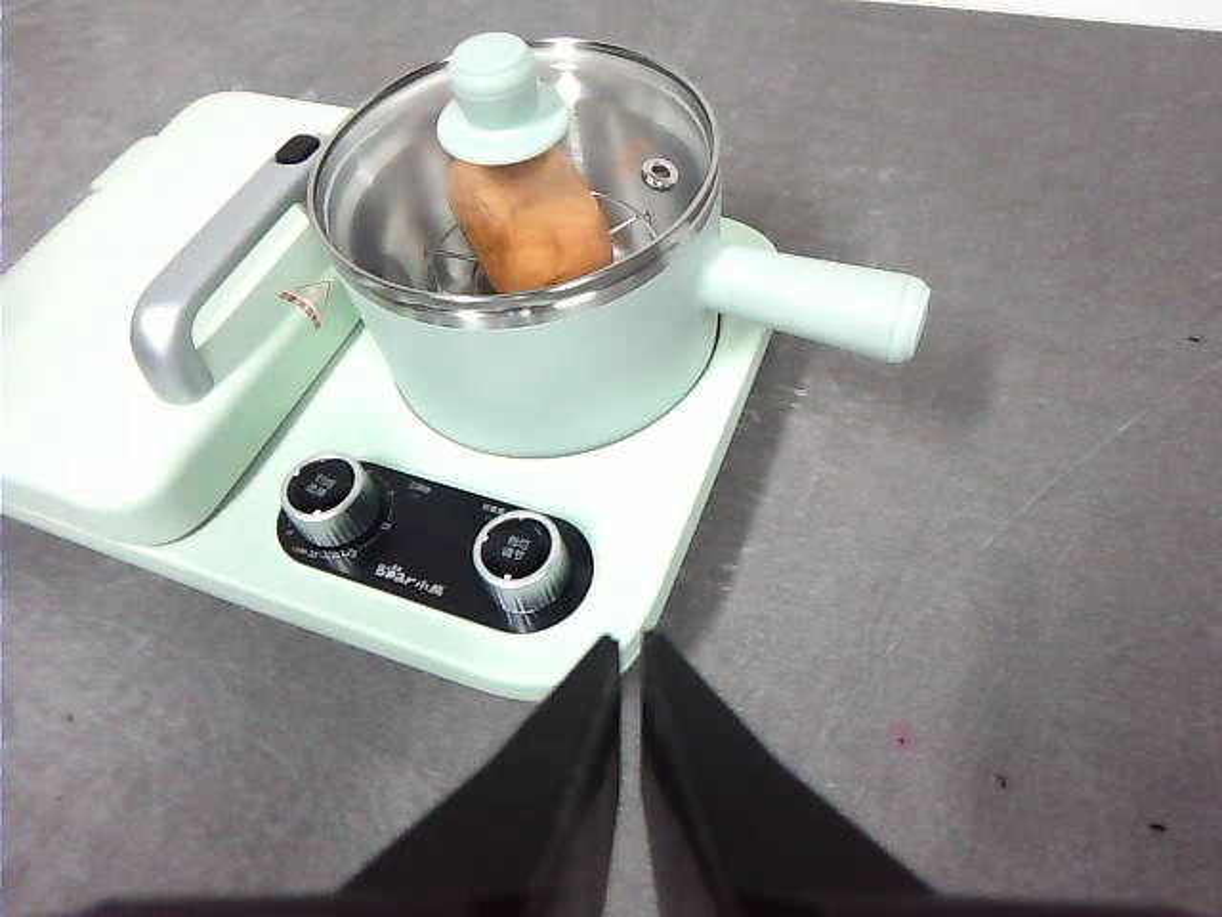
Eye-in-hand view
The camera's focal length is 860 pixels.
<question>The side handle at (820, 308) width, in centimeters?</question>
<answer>2.9</answer>
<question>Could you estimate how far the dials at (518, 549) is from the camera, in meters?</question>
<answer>0.314</answer>
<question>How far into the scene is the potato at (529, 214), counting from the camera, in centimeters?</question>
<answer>32.8</answer>
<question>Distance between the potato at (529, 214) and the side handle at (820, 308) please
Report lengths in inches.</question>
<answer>4.5</answer>
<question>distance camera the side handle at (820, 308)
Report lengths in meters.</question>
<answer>0.318</answer>
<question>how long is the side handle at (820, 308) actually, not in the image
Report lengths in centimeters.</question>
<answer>8.3</answer>
